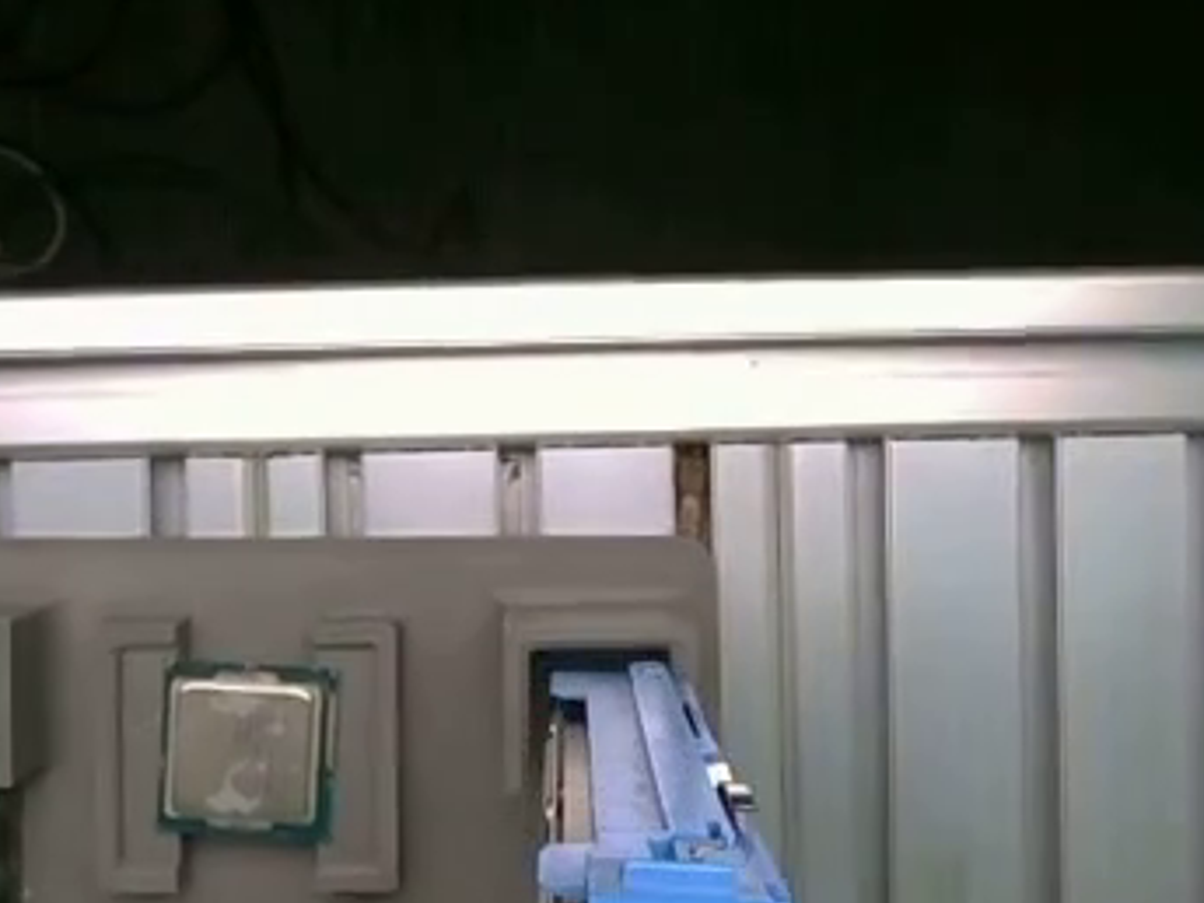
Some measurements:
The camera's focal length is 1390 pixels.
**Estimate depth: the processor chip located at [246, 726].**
About 29.6 centimetres.

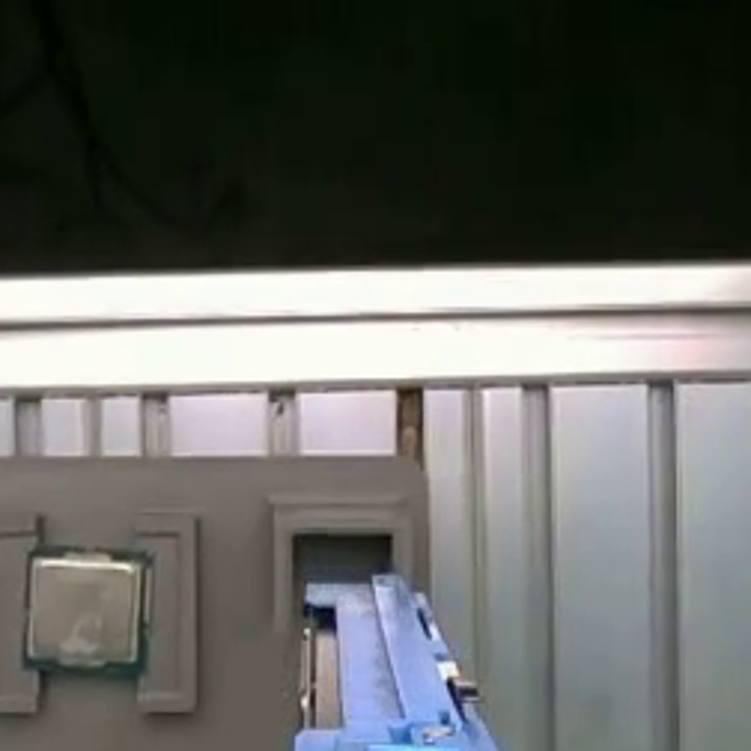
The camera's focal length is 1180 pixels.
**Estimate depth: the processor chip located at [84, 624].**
About 34.9 centimetres.

